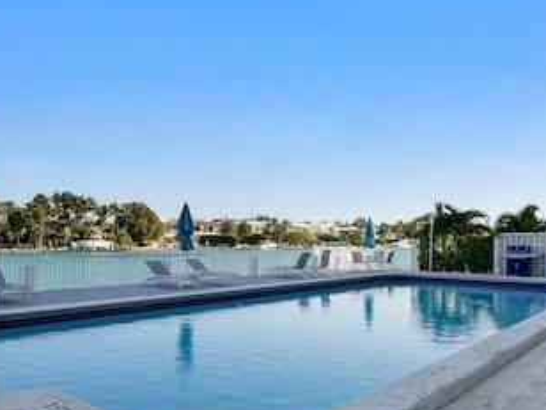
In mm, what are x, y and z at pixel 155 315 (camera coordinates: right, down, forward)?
(-2410, 2251, 10109)

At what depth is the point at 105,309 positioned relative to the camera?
9622 mm

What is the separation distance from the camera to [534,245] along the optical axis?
18.2 metres

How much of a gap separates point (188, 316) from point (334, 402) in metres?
5.40

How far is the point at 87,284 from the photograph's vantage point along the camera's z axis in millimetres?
13309

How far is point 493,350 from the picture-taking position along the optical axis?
548 cm

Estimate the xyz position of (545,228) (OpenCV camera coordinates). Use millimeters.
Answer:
(9349, 871, 18500)

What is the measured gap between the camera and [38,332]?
26.4 ft

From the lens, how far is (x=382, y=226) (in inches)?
2689

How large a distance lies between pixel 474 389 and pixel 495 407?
20.4 inches

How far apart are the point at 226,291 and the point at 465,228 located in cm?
1136

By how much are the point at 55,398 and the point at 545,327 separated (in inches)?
253

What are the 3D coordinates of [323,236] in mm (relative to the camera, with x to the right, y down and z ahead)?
(7533, 5075, 78723)

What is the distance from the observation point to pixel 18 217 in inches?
2127

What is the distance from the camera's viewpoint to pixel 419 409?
3645mm

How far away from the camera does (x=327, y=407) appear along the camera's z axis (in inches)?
203
